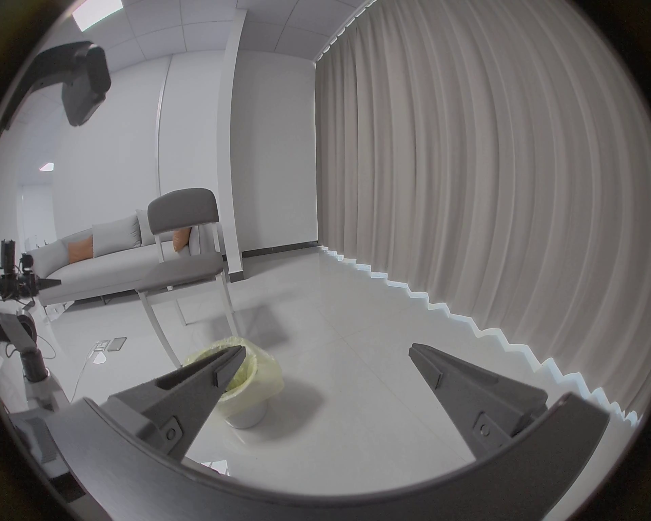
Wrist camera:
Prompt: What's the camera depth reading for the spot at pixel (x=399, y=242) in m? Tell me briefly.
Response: Depth: 1.29 meters.

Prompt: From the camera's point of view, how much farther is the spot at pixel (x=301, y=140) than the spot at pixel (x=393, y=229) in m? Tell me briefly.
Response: Something like 0.80 meters.

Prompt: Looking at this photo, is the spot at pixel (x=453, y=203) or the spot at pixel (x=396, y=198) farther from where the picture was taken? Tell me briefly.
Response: The spot at pixel (x=396, y=198), by depth.

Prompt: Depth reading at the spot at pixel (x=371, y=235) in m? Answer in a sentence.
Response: Its depth is about 1.63 meters.

